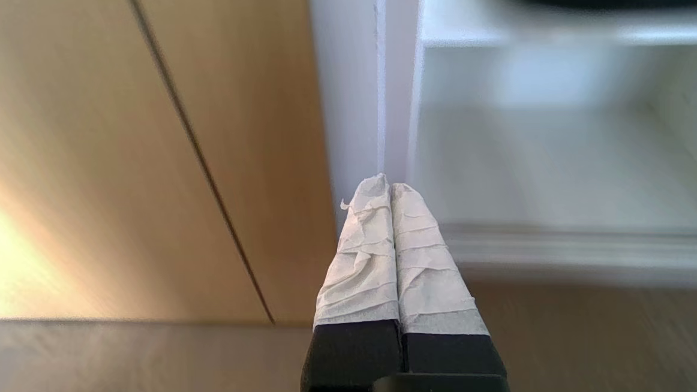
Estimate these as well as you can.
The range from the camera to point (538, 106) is 1237 mm.
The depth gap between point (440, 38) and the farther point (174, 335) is 253 mm.
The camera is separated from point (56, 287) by 773 mm.
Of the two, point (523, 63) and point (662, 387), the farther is point (523, 63).
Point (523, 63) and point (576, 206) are 455 mm apart.
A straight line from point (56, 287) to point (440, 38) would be 864 mm long.
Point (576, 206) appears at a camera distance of 958 mm.
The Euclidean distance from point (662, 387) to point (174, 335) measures 1005 mm.
